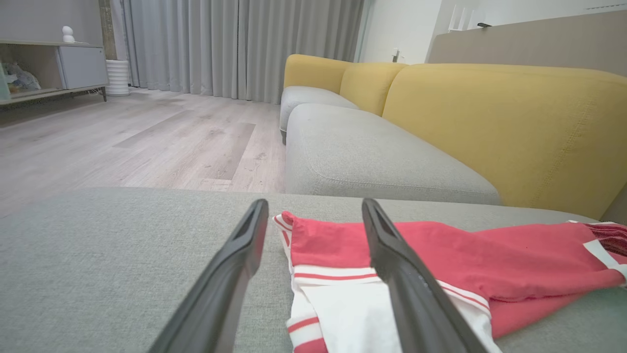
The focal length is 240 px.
Input: Estimate how far from the lens the garment at pixel (441, 260) is. Measure in m.
Output: 0.23
Input: Estimate how far from the lens the point at (337, 82) is. Measure in m.
Output: 2.58
Input: Estimate how far from the lens the yellow-backed sofa at pixel (514, 128) is. Measure in m.
Output: 0.67
Input: Estimate how far from the lens the point at (253, 84) is. Measure in m.
Output: 3.30
Input: Estimate how far from the lens the point at (271, 138) is. Measure in m.
Output: 1.88
